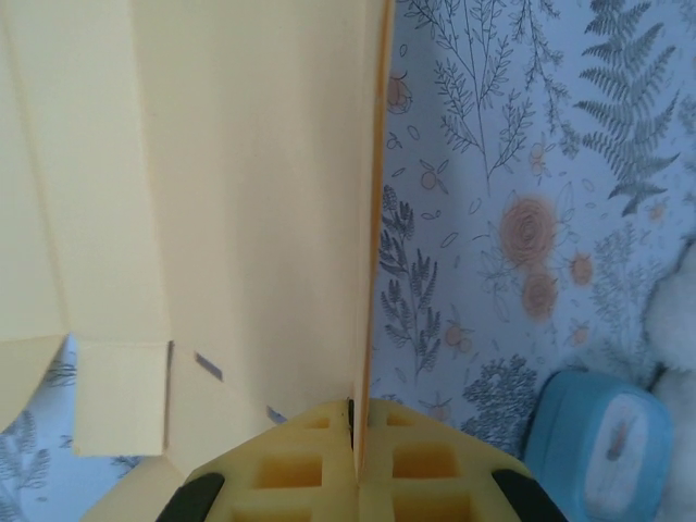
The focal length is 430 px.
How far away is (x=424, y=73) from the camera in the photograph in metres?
0.214

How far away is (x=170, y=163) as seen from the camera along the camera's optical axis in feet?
0.449

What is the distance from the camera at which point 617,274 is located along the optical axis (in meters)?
0.294

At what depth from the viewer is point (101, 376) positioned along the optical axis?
16.3cm

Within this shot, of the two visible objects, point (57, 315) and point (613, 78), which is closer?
point (57, 315)

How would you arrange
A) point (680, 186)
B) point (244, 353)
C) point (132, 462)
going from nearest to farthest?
point (244, 353)
point (132, 462)
point (680, 186)

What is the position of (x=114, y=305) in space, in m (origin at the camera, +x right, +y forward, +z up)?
(-0.089, 0.158, -0.017)

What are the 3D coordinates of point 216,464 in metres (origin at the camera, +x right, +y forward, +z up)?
(-0.021, 0.065, -0.032)

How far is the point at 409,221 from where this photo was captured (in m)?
0.223

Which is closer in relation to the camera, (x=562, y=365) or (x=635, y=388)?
(x=635, y=388)

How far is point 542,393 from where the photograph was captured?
28.1 cm

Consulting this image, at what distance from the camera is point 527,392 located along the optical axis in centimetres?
27.6

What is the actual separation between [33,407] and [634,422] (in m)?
0.331

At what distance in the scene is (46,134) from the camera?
0.463ft

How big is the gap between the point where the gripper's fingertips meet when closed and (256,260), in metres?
0.050

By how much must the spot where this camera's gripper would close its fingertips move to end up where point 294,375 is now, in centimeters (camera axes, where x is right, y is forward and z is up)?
(-1.6, 1.7, 0.6)

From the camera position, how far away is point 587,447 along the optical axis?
24.0cm

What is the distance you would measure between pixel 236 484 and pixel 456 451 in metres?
0.034

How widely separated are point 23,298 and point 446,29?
22.2cm

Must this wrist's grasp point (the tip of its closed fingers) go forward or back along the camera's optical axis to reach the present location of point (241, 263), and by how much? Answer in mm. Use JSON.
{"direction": "forward", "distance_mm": 28}

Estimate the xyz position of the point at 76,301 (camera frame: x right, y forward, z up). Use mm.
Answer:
(-102, 157, -15)

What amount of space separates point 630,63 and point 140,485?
357 mm

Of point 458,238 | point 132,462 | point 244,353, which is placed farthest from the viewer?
point 458,238

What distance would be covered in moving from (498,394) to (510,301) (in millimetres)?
59

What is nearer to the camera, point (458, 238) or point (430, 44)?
point (430, 44)

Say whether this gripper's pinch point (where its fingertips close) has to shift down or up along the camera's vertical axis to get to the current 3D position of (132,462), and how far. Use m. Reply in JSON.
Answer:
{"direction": "down", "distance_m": 0.052}

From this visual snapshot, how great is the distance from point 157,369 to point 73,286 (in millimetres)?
43
